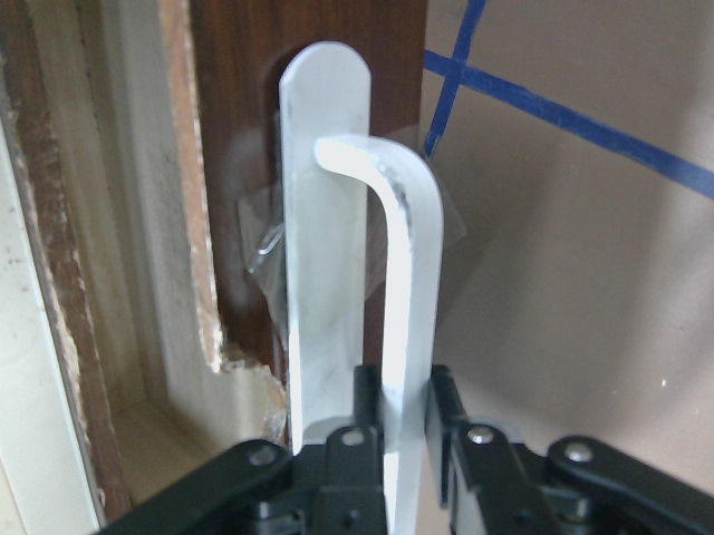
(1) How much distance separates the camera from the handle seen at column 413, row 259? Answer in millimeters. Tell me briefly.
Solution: The handle seen at column 413, row 259 is at a depth of 115 mm.
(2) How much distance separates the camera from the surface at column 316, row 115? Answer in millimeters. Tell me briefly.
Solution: The surface at column 316, row 115 is at a depth of 119 mm.
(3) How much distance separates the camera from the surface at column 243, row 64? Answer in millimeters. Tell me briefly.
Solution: The surface at column 243, row 64 is at a depth of 108 mm.
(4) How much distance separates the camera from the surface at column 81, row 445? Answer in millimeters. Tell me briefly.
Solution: The surface at column 81, row 445 is at a depth of 219 mm.
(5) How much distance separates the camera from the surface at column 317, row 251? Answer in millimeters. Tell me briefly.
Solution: The surface at column 317, row 251 is at a depth of 133 mm.
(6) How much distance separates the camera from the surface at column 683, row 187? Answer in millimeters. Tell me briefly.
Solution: The surface at column 683, row 187 is at a depth of 228 mm.
